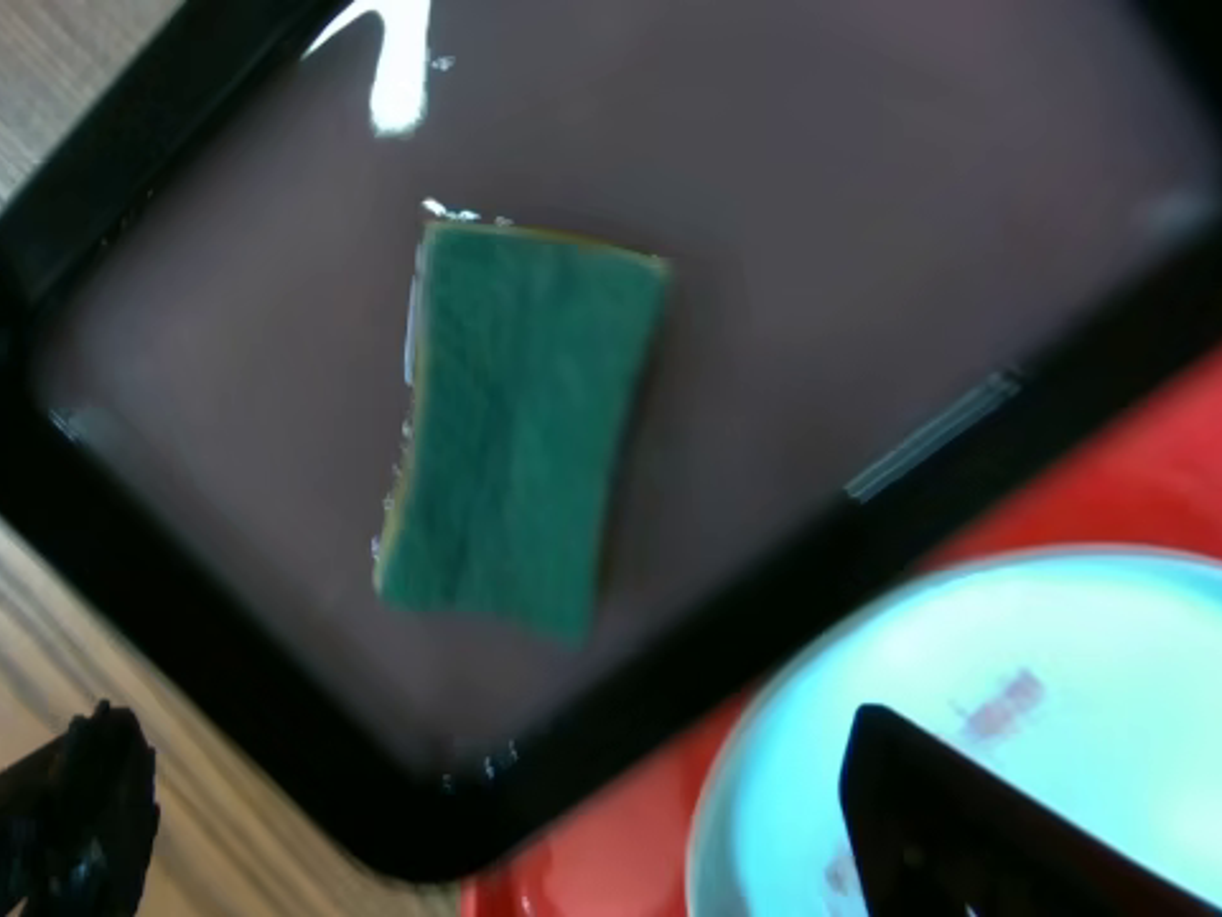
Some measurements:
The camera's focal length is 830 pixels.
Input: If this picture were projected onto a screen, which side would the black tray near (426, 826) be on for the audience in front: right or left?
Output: left
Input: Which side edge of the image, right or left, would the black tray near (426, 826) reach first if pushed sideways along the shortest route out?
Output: left
